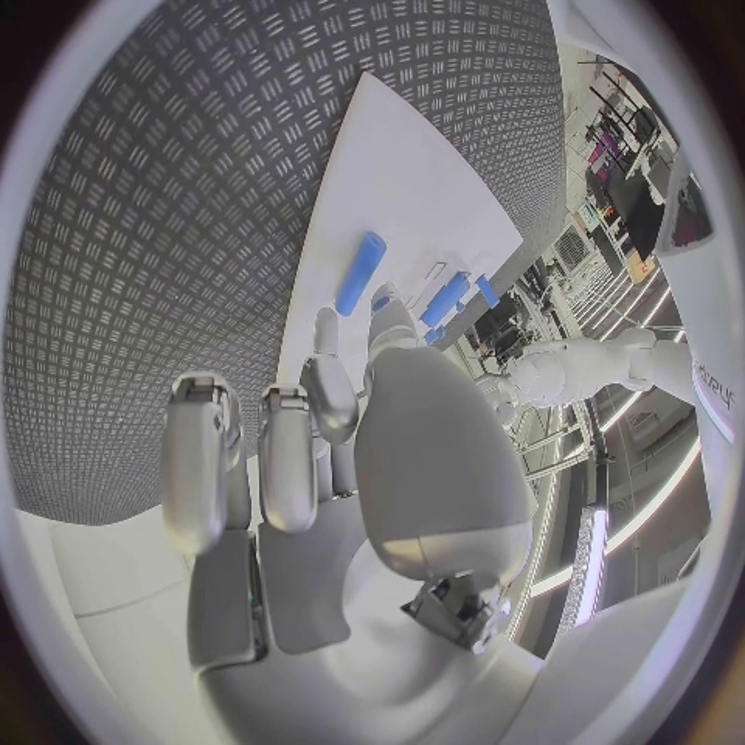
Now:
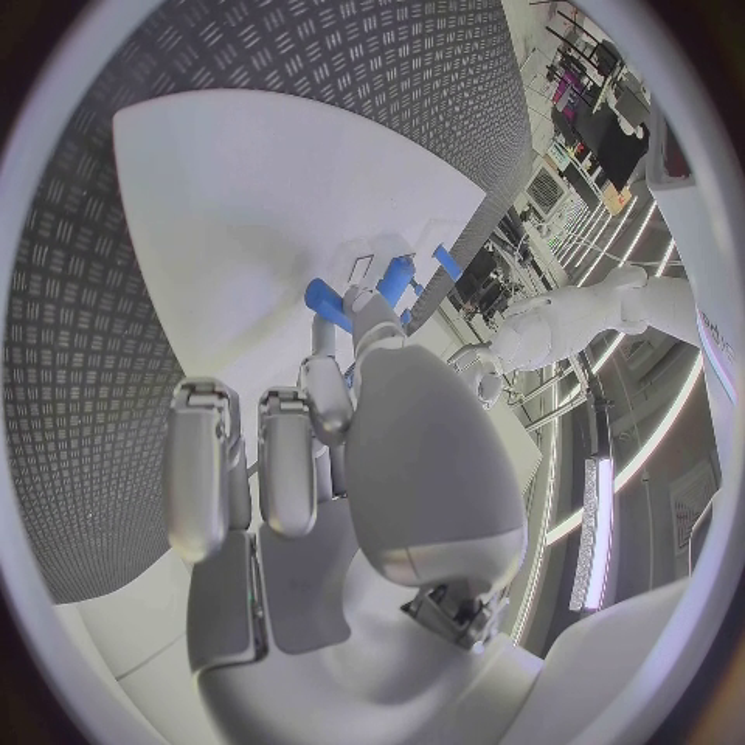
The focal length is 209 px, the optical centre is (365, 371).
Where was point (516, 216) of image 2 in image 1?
[542, 267]
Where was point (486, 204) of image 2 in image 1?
[523, 243]
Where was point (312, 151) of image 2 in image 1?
[417, 158]
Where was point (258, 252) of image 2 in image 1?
[354, 222]
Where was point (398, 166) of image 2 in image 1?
[465, 193]
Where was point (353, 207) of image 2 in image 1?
[428, 215]
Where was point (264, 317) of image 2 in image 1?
[335, 285]
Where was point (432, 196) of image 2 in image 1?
[482, 227]
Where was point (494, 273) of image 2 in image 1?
[513, 319]
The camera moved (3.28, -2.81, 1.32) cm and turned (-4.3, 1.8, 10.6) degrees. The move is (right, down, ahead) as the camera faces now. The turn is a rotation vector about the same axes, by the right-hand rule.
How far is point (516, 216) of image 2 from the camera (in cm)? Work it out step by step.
Same point in image 1: (542, 267)
Lens distortion: too large to triangulate
Depth ~ 51.5 cm
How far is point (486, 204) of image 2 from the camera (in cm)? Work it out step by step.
Same point in image 1: (523, 243)
Lens distortion: too large to triangulate
Depth ~ 29.2 cm
